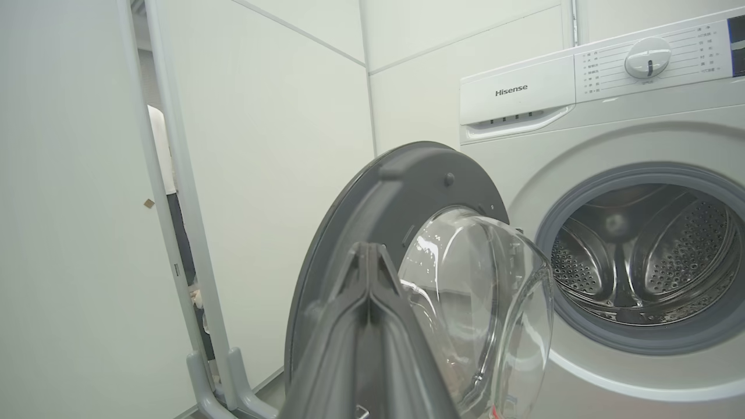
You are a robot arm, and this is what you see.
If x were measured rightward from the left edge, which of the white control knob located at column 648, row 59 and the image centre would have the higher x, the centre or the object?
The object.
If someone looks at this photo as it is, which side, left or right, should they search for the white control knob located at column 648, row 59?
Right.
